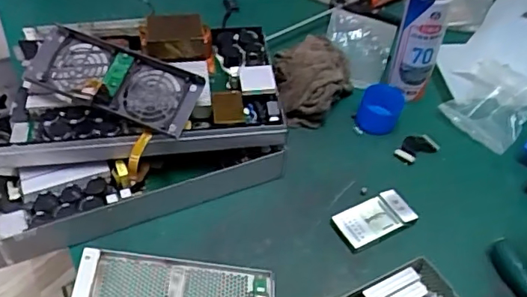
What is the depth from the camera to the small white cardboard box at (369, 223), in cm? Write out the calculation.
Edge pixels: (341, 235), (407, 202)
Actual span parallel to the image plane ≈ 9.7 cm
Span in the image = √((407 - 341)² + (235 - 202)²) = 74 px
Focal length ≈ 550 px
Depth = focal length × actual span / span in the image = 550 × 9.7 / 74 = 72.1 cm
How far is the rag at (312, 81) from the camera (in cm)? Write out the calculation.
Edge pixels: (312, 35), (312, 128)
Actual span parallel to the image plane ≈ 15.3 cm
Span in the image = 128 - 35 = 93 px
Depth = focal length × actual span / span in the image = 550 × 15.3 / 93 = 90.5 cm
